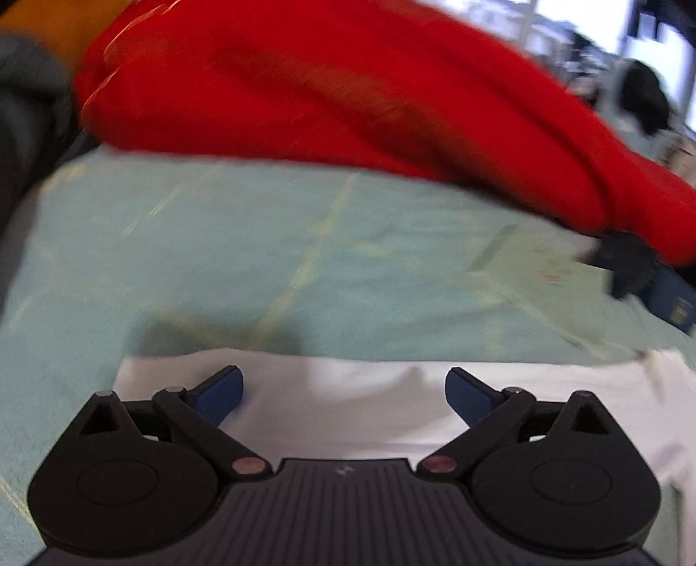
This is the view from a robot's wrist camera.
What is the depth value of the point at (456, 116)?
~36.7 cm
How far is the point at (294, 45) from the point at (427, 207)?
~29.4 cm
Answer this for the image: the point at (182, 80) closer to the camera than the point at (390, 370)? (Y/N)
N
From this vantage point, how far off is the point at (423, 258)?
~29.3 cm
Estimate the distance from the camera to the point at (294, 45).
~34.8 cm
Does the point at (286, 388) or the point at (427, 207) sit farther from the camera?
The point at (427, 207)
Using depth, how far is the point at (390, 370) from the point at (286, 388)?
~6.1 cm
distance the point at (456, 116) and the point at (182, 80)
~36.4 cm
